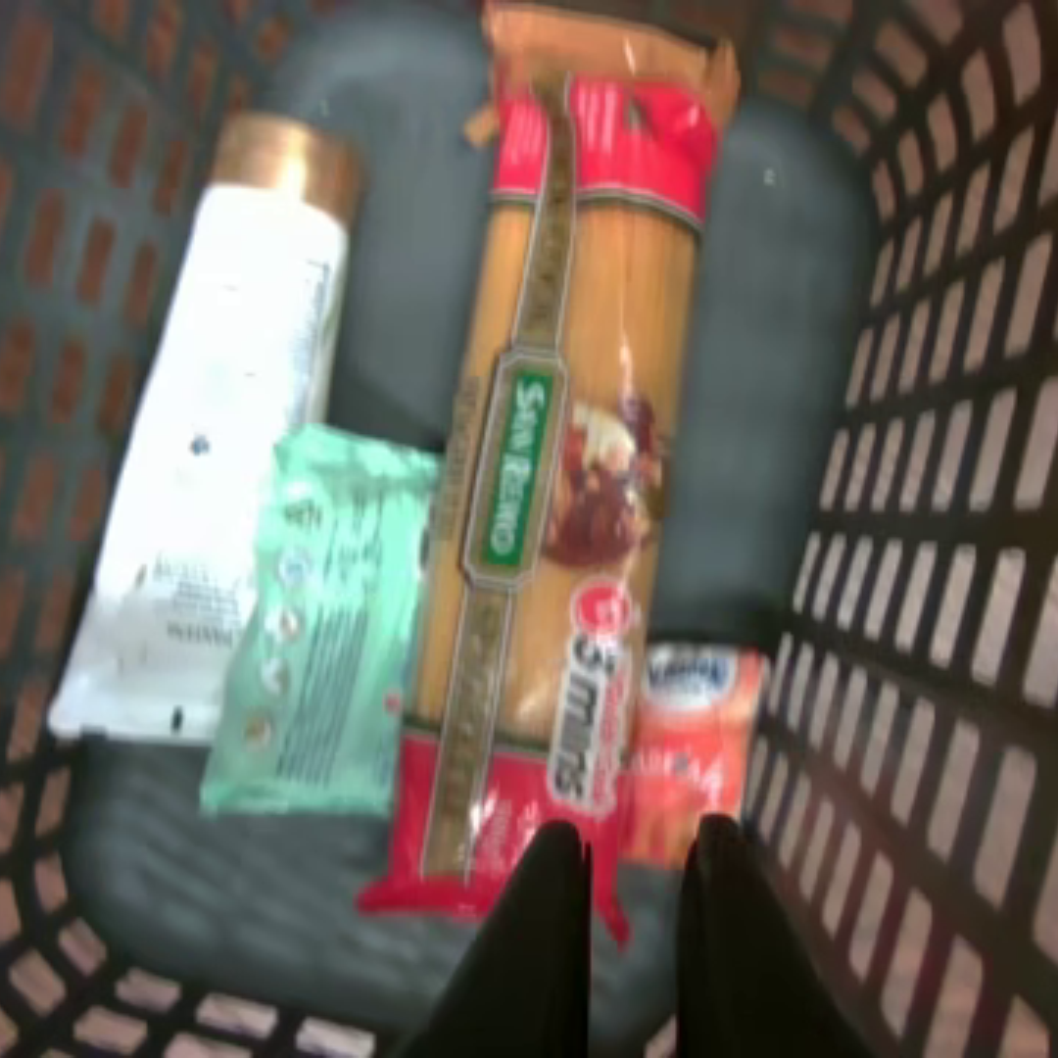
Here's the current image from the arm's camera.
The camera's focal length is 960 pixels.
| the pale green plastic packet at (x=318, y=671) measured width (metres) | 0.052 |
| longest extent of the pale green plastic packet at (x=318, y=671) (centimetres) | 12.6 |
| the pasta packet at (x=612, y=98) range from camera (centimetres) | 30.7 |
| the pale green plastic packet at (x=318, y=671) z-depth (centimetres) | 31.6 |
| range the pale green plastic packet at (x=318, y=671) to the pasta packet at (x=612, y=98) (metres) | 0.210 |
